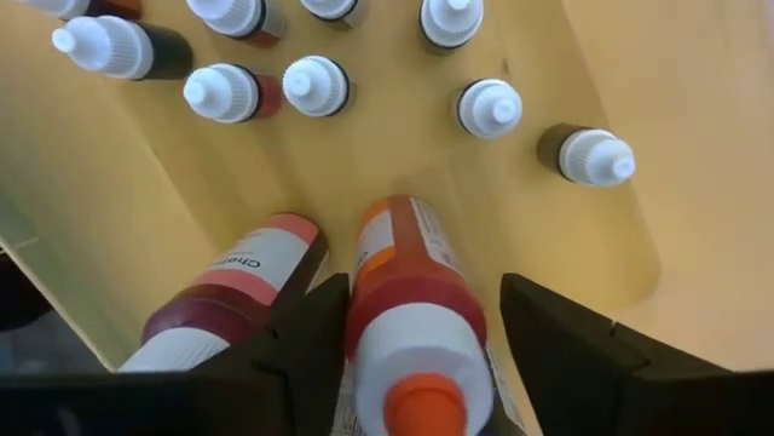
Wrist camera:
<question>my fingertips and the red bottle at (231,291), less than 100 mm apart?</question>
<answer>Yep</answer>
<question>How far do I shift left or right to line up with the upright orange-capped bottle at (411,291) in millimeters? No need to be exact.</question>
<answer>5 left</answer>
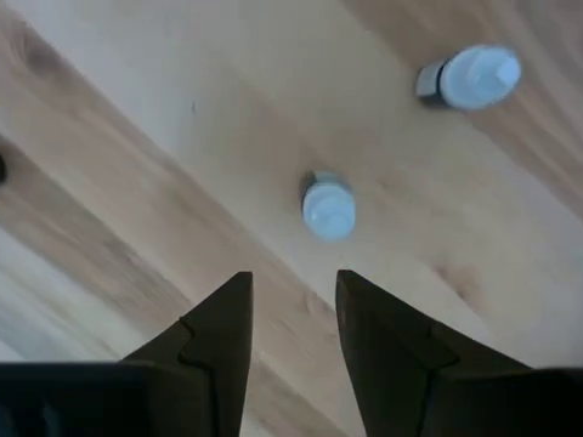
<question>How far do I shift left or right to line up with the white-capped bottle at (328,208) in millimeters? No need to be exact.</question>
<answer>11 right</answer>
